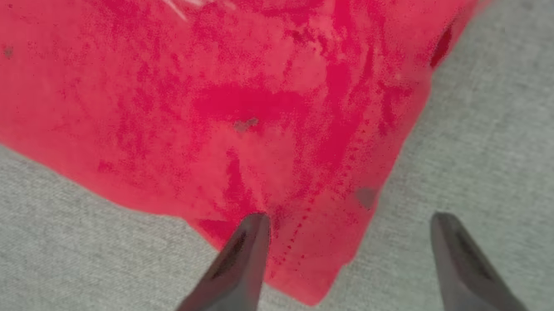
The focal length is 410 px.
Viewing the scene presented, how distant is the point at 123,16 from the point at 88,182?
5.4 cm

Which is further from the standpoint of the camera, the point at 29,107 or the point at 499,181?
the point at 29,107

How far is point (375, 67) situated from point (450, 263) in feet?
0.173

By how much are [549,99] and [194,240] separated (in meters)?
0.120

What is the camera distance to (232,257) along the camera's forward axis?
3.62 inches

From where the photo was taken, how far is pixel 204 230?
0.442ft

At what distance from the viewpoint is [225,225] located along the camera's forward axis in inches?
5.16

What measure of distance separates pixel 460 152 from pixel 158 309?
122 mm

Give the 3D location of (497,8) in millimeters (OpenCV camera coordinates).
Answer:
(60, -41, 107)

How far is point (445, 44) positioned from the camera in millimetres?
108

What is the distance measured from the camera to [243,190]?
0.124m

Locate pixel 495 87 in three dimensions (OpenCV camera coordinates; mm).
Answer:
(62, -20, 110)

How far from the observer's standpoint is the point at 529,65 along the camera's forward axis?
0.351 feet

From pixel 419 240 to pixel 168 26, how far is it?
97 millimetres

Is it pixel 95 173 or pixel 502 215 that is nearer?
pixel 502 215

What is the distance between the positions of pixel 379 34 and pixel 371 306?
89 millimetres

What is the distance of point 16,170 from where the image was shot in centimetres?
15.2

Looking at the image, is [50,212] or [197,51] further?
[50,212]

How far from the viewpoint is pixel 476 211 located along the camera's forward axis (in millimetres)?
118

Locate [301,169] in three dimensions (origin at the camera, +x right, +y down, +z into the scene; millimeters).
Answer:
(7, 4, 118)

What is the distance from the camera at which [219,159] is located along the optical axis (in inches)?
4.90
